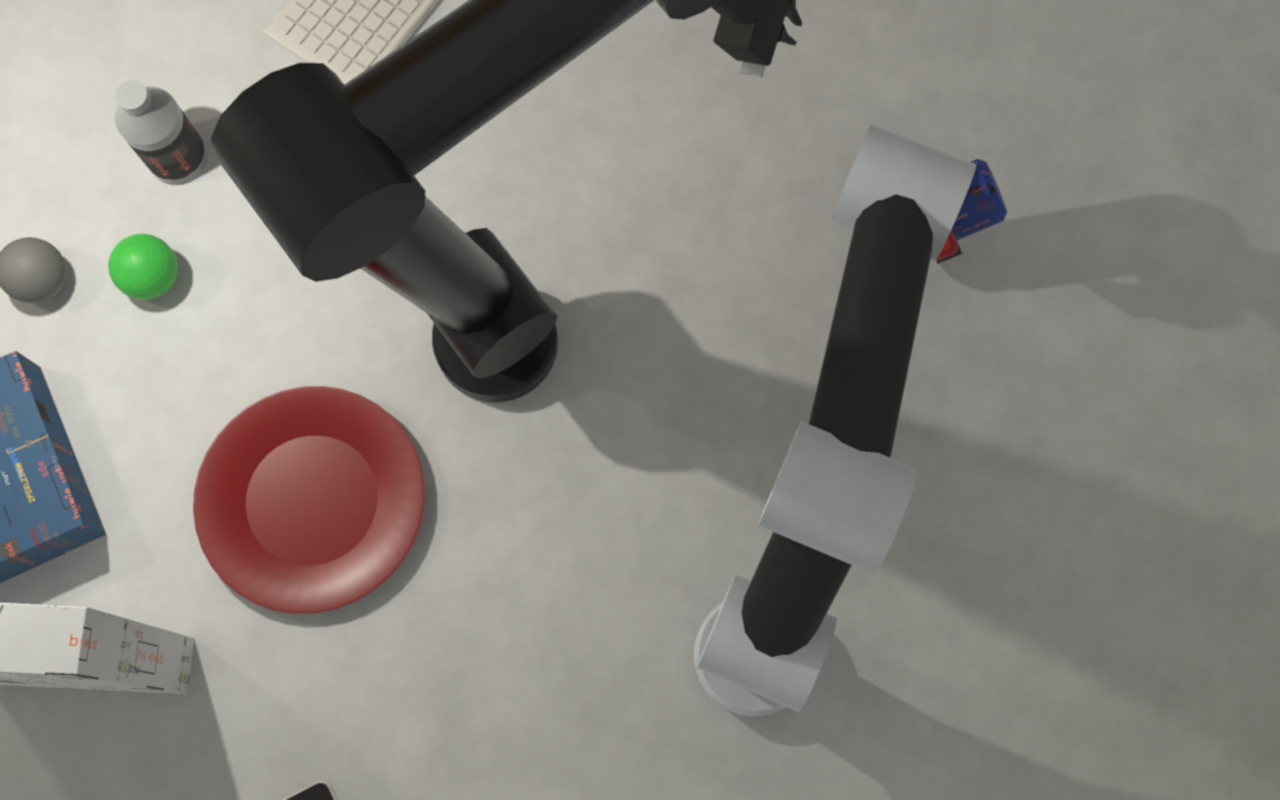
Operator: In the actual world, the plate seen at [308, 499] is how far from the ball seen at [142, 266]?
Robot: It's about 28 cm.
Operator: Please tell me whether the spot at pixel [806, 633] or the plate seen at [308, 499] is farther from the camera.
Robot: The plate seen at [308, 499] is further.
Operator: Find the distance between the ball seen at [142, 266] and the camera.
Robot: 143 cm, roughly.
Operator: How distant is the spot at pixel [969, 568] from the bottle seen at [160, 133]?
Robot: Straight line: 90 cm.
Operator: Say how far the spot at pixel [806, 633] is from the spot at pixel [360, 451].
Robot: My estimate is 51 cm.
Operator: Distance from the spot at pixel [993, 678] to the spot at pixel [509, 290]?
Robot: ~60 cm
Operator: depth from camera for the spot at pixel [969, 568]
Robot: That's 142 cm.
